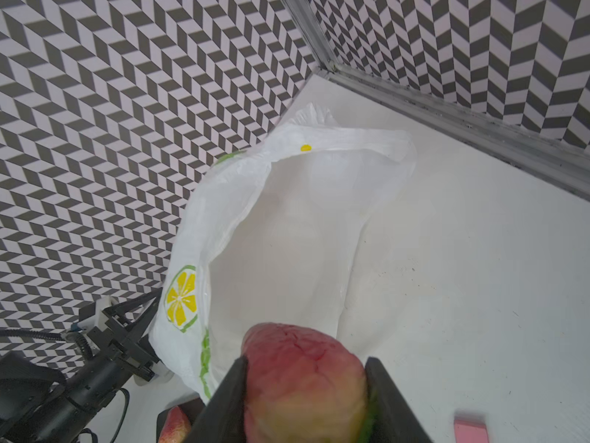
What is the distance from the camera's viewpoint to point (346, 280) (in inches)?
14.37

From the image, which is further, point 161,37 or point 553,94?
point 161,37

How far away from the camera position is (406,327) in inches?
11.89

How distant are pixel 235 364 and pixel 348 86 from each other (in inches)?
21.28

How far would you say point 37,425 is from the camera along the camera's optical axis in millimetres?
281

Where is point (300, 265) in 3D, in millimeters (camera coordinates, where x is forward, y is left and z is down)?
(416, -11, 72)

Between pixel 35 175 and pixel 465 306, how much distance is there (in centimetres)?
69.9

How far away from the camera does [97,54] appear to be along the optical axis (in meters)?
0.42

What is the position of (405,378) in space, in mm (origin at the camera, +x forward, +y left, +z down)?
(286, -130, 173)

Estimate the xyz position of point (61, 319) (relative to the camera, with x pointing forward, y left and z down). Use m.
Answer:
(0.595, 0.573, 0.226)

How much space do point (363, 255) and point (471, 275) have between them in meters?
0.13

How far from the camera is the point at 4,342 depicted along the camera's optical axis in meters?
0.55

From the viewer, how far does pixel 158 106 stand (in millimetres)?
499

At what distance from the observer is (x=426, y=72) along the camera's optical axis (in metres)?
0.40

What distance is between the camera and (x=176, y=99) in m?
0.51

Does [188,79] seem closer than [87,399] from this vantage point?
No

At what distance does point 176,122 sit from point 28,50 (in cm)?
21.6

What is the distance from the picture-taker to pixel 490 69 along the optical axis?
311mm

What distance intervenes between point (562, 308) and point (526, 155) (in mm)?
176

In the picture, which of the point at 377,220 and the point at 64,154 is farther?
the point at 64,154

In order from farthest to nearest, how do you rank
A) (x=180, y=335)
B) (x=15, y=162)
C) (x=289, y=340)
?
(x=15, y=162) > (x=180, y=335) > (x=289, y=340)

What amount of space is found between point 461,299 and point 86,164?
652mm

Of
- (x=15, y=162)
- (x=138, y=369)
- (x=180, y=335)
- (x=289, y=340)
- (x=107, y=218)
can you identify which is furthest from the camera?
(x=107, y=218)
